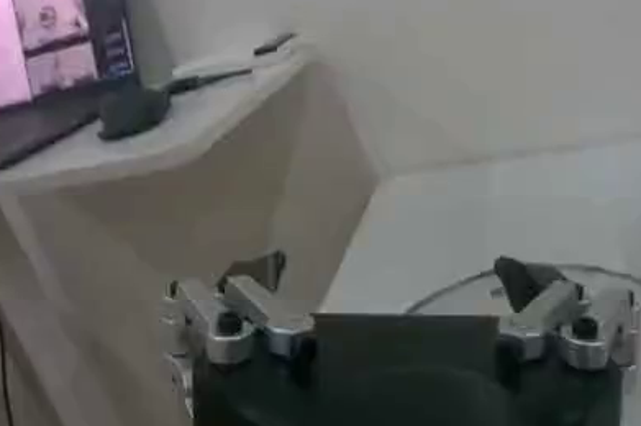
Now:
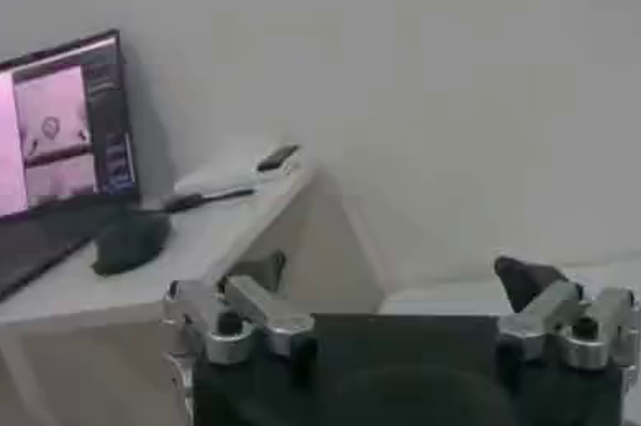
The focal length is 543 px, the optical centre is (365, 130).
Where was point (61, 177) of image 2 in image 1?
[61, 66]
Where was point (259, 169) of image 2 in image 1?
[256, 53]
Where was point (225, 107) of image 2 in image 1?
out of view
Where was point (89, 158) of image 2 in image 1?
[88, 46]
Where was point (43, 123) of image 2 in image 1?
[40, 13]
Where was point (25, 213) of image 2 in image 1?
[28, 102]
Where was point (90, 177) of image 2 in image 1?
[90, 65]
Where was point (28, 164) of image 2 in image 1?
[28, 54]
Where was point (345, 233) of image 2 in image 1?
[341, 120]
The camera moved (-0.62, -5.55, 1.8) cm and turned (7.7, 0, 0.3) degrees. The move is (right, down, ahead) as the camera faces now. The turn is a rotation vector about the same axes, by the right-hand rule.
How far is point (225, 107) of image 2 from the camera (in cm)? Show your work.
Match in image 1: out of view, so can't triangulate
Estimated depth: about 78.4 cm
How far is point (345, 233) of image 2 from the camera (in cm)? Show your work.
Match in image 1: (341, 120)
Lens distortion: small
Without the rotation = (341, 120) rotated by (-7.7, 0, -0.3) degrees = (341, 193)
Parallax in y = 193 - 233 = -40 px
Pixels from centre = 193 - 130 = 63 px
Depth = (focal length * move down - pixels from centre * move ahead) / parallax = (543 * (-5.55) - 63 * 1.8) / (-40) = (-3013.65 - 113.4) / (-40) = -3127.05 / (-40) = 78.2 cm
